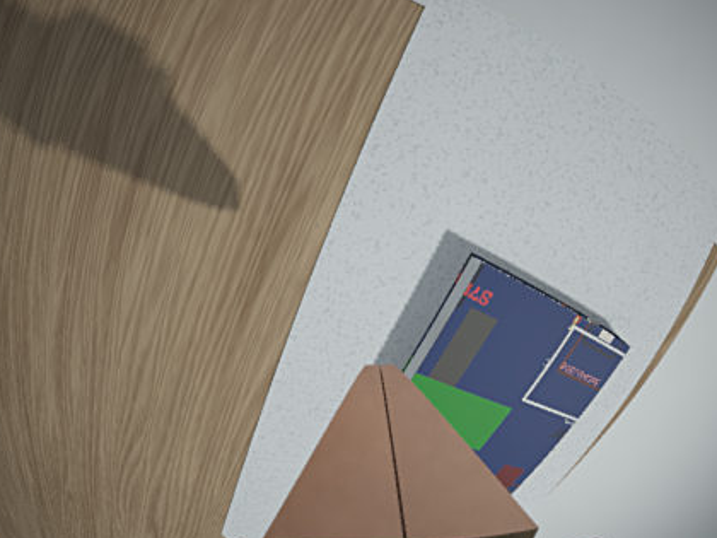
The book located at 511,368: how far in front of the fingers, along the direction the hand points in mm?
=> 75 millimeters
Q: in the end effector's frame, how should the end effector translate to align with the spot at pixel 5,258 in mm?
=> 306 millimeters to the left, then 35 millimeters up
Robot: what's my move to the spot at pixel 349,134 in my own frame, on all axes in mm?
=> 13 millimeters to the left, then 101 millimeters up, then 98 millimeters forward
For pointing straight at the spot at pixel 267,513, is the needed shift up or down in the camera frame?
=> Down
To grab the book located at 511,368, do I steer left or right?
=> Right
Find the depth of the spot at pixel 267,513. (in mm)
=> 338 millimeters
